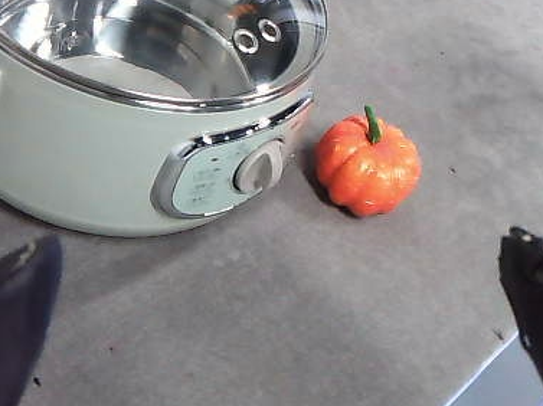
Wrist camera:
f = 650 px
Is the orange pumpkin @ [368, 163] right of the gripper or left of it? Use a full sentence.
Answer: With the gripper as reference, the orange pumpkin @ [368, 163] sits to the right.
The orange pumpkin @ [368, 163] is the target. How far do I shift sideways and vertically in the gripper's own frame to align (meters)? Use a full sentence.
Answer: Aligning the claw with the orange pumpkin @ [368, 163] in the tool frame takes 0.063m to the right and 0.132m down.
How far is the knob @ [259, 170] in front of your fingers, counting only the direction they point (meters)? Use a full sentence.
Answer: The forward offset of the knob @ [259, 170] from the gripper's fingertips along the gripper's axis is 0.244m.
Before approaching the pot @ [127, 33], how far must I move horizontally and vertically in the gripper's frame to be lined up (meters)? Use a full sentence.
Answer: The sideways and vertical offset from the gripper's axis to the pot @ [127, 33] is 0.126m to the left and 0.047m down.
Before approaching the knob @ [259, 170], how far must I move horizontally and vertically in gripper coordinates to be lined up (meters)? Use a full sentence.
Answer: In gripper coordinates, pointing the fingers straight at the knob @ [259, 170] calls for a shift of 0.015m to the left and 0.095m down.
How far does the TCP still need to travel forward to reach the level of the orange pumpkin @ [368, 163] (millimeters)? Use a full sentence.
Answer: Along the tool axis, the orange pumpkin @ [368, 163] sits beyond the tool tip by 336mm.
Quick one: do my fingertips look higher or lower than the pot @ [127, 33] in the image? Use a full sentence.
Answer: The fingertips are lower in the image.
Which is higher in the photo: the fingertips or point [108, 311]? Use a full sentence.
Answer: In the photo, the fingertips appear higher than point [108, 311].
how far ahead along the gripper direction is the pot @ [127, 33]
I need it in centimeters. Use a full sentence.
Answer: To be level with the pot @ [127, 33], the gripper must still advance 40.1cm.
